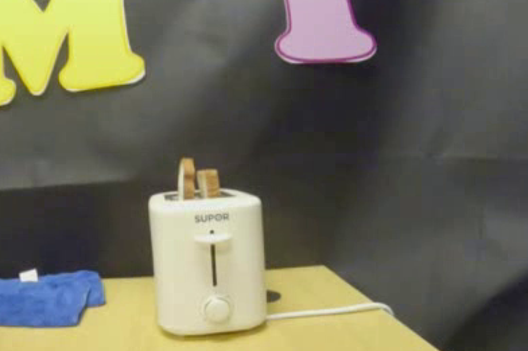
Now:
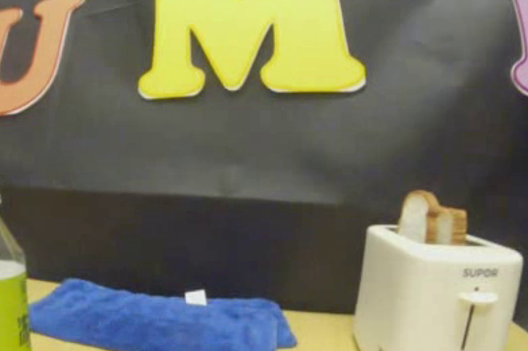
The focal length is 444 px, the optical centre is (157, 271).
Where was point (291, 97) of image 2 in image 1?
[86, 94]
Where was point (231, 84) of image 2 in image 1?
[36, 89]
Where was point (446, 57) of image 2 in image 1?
[215, 40]
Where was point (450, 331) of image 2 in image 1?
[198, 270]
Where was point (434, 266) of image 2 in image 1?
[171, 217]
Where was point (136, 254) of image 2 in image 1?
out of view
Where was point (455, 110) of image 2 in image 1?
[230, 86]
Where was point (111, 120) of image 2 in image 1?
out of view
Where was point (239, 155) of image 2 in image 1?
[46, 150]
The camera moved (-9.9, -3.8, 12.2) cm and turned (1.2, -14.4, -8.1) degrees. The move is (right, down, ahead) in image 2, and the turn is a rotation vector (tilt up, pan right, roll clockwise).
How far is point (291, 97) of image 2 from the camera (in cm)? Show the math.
Match in image 1: (86, 94)
Lens distortion: too large to triangulate
Depth by eye: about 61.0 cm
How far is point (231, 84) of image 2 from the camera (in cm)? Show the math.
Match in image 1: (36, 89)
Lens distortion: too large to triangulate
Depth by eye: about 65.2 cm
